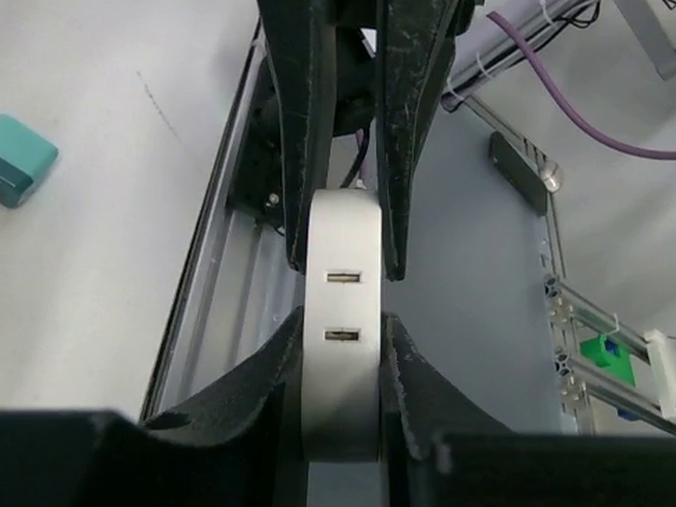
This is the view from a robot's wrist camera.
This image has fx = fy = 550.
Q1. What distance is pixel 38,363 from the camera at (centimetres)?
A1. 33.5 centimetres

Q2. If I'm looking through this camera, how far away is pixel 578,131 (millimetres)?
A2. 983 millimetres

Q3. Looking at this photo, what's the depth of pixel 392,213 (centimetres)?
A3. 13.0 centimetres

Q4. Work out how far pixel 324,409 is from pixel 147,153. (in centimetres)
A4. 37.6 centimetres

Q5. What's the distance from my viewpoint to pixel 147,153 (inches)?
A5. 17.5 inches

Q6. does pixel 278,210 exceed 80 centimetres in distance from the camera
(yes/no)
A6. No

